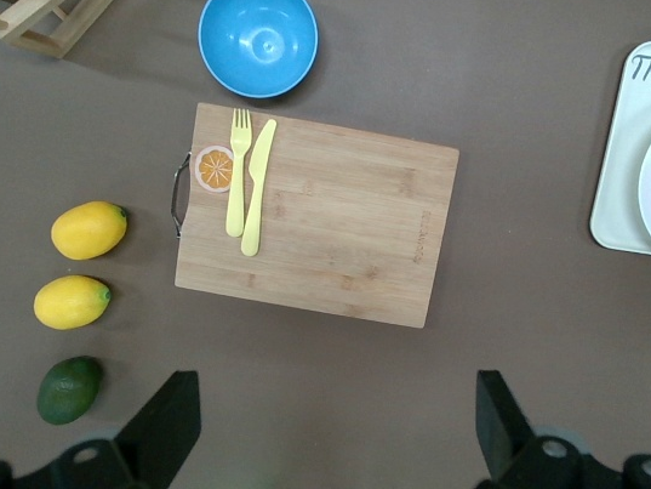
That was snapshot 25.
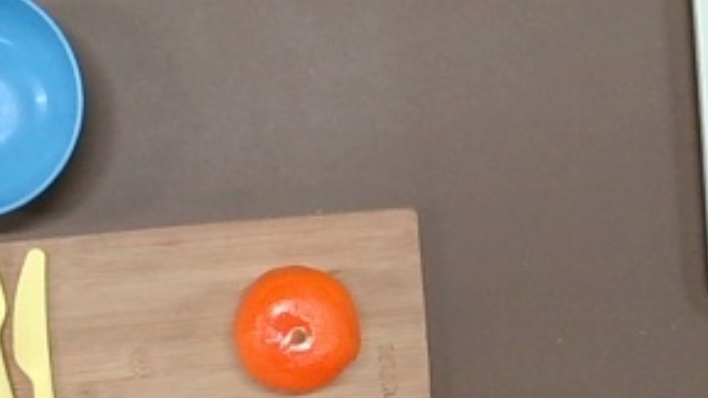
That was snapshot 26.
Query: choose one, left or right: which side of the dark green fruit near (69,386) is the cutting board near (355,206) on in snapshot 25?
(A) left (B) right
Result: (B) right
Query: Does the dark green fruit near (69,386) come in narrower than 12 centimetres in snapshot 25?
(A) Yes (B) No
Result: (A) Yes
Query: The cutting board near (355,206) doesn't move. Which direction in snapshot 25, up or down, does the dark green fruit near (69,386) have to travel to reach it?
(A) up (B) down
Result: (A) up
